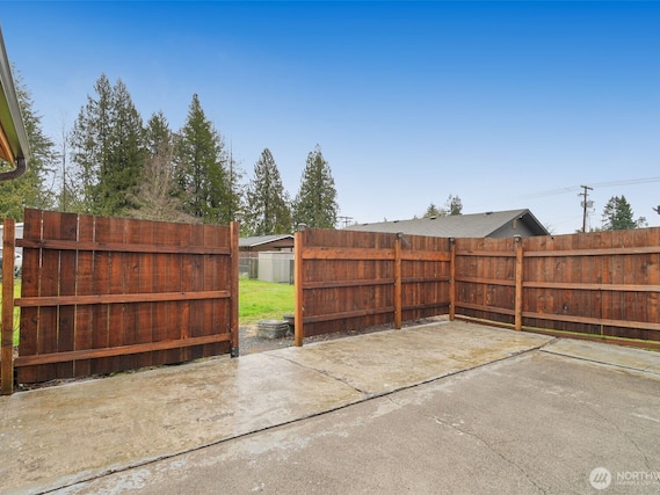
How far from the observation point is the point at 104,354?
3220 mm

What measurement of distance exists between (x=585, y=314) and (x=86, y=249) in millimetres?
6772

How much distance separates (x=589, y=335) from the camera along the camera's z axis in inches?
205

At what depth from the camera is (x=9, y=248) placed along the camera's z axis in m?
2.84

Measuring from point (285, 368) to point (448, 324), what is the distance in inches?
154

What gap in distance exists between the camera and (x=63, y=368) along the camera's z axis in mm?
3057

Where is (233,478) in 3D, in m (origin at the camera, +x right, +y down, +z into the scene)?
(-0.52, 1.23, 1.76)

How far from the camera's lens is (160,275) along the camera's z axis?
3.57 m

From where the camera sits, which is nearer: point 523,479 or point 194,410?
point 523,479

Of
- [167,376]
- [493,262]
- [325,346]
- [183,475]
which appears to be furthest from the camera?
[493,262]

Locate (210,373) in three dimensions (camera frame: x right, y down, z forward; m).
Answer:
(-1.26, 1.32, 3.46)

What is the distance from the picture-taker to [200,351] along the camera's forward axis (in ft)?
12.6

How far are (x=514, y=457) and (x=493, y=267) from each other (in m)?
4.81

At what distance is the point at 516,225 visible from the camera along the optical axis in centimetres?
1503

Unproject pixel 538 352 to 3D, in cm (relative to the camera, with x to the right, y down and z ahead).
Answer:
(280, 142, 453)

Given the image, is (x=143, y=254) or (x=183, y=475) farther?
(x=143, y=254)

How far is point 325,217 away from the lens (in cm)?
3090

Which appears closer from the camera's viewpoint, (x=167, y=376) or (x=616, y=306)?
(x=167, y=376)

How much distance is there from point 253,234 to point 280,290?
17951 mm

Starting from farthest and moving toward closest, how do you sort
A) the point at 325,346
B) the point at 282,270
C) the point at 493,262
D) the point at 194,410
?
the point at 282,270
the point at 493,262
the point at 325,346
the point at 194,410

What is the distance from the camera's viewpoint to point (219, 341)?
3.95m

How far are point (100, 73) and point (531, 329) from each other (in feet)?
85.3

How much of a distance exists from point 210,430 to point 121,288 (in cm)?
188
